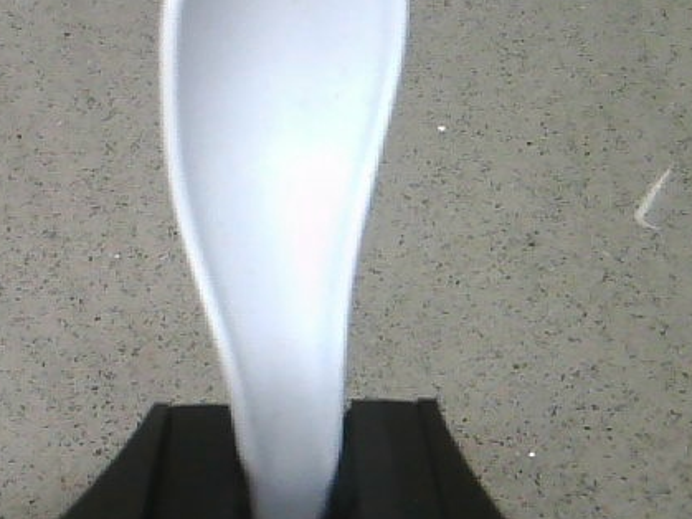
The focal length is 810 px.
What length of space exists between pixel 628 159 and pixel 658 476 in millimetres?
178

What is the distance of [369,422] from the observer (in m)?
0.108

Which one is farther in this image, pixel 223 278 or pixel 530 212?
pixel 530 212

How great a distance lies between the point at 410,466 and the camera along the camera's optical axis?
0.323 ft

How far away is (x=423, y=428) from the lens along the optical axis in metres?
0.106

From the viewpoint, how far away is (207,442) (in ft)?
0.338

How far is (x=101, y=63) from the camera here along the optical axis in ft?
1.567

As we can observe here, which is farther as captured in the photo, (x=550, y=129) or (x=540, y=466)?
(x=550, y=129)

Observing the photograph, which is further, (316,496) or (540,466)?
(540,466)

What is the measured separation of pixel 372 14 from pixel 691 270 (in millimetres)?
363

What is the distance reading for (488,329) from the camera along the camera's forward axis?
16.11 inches

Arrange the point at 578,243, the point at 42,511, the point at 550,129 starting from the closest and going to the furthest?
the point at 42,511 → the point at 578,243 → the point at 550,129

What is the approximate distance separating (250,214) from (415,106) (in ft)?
1.248

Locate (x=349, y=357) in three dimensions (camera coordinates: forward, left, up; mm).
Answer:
(377, -1, -46)

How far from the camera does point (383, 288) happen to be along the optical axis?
0.416m

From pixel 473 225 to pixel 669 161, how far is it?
0.121m

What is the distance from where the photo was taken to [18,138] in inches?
17.58

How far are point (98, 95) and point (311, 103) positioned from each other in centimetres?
38.4

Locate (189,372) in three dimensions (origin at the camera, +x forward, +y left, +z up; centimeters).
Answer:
(38.6, 7.5, -5.4)

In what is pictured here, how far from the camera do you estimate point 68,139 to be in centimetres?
44.8

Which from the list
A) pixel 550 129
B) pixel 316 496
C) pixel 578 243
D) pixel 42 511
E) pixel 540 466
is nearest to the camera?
pixel 316 496

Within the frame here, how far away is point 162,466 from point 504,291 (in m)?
0.339

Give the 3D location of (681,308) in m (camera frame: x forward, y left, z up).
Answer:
(0.422, -0.167, -0.024)
